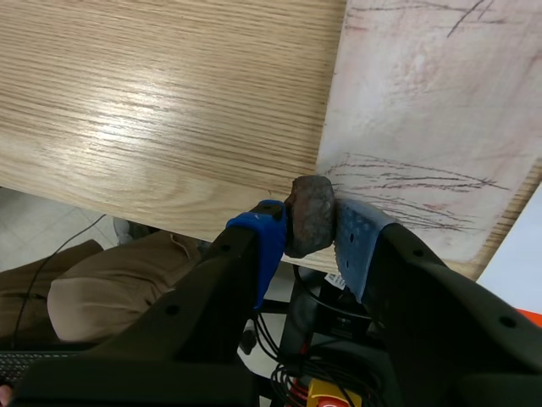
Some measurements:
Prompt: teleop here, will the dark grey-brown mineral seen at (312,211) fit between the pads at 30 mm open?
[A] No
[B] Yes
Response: B

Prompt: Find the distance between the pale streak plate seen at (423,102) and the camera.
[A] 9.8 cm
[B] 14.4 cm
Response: A

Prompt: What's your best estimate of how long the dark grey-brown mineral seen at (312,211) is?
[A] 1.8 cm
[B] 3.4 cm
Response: B

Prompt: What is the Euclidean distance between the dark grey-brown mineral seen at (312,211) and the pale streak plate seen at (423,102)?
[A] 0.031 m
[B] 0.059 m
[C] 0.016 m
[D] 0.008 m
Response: B

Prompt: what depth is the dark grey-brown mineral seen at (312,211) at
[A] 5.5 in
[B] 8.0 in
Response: A

